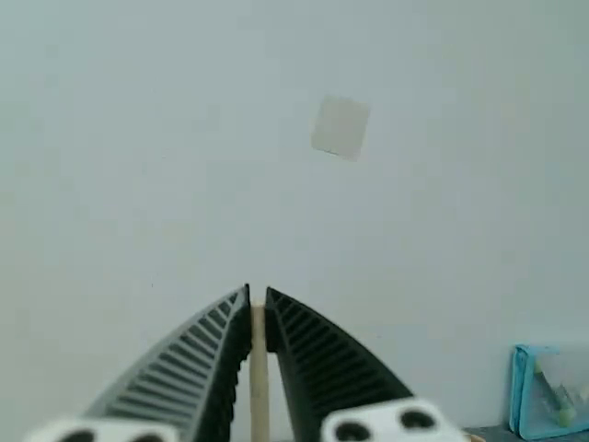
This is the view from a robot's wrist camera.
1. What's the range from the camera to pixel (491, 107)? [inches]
It's roughly 17.6 inches from the lens.
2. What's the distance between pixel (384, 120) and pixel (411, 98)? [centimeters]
approx 3.7 centimeters
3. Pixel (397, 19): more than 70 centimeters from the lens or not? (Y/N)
N
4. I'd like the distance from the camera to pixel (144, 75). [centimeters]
Maybe 34.9 centimeters.
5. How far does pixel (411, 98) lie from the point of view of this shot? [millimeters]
It's 421 millimeters away.
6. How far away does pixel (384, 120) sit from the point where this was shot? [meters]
0.418 meters, roughly.
